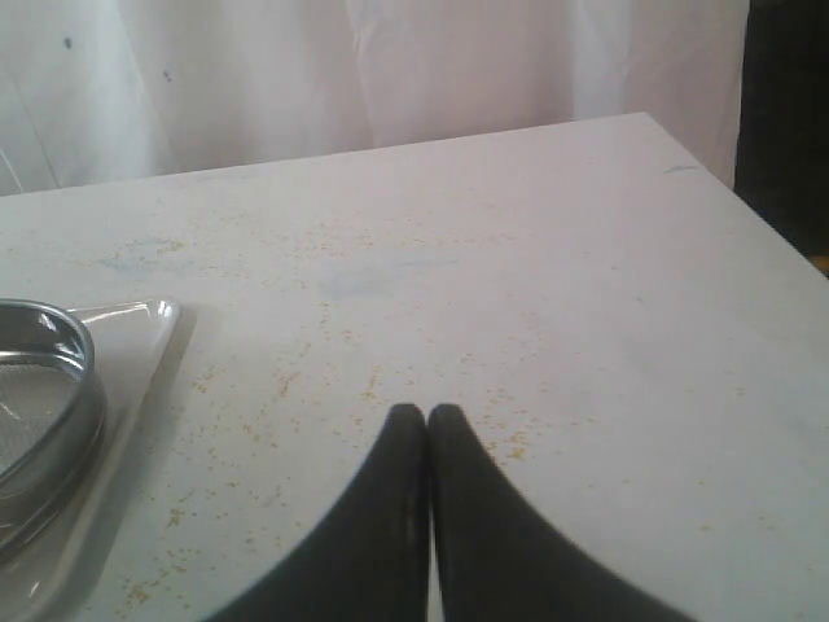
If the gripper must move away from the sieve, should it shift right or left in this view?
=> right
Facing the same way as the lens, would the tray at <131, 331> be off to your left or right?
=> left
